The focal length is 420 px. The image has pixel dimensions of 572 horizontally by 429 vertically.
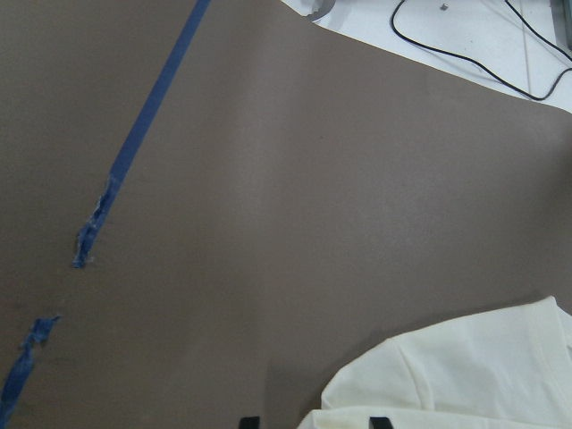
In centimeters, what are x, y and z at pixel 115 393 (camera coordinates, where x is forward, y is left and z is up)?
(20.8, 8.6, -8.9)

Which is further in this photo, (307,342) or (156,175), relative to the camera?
(156,175)

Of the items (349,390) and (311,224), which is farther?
(311,224)

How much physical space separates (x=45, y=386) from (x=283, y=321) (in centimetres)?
12.5

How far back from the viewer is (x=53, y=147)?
0.256m

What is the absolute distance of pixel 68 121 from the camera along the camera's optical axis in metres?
0.266

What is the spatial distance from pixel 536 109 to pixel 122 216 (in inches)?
14.61

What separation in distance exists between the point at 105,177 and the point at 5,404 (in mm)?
130

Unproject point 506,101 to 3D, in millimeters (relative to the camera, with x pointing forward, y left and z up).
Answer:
(379, -201, 106)

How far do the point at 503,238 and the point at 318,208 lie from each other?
0.474ft

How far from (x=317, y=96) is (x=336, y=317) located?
0.173m

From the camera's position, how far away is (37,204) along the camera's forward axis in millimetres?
239

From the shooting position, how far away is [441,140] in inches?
13.33

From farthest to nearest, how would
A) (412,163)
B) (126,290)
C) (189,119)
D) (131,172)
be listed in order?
(412,163) > (189,119) > (131,172) > (126,290)

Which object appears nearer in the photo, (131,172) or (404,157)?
(131,172)

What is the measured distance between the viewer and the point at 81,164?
0.255 meters

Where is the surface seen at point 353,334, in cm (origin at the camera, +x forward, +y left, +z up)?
(25.1, -4.0, -7.1)

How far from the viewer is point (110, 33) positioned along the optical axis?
304 mm

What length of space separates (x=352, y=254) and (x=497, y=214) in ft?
0.422

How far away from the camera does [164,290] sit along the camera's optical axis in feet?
0.772

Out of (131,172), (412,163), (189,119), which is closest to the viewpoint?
(131,172)

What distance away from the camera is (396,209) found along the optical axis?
0.979 feet

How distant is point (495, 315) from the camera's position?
0.915 feet
